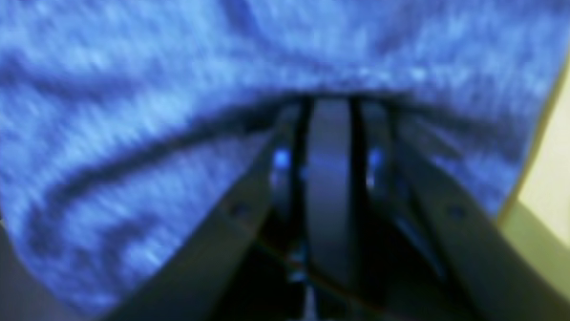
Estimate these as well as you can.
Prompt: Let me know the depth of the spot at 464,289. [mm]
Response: 67 mm

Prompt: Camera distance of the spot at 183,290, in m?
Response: 0.073 m

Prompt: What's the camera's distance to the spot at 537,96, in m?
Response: 0.107 m

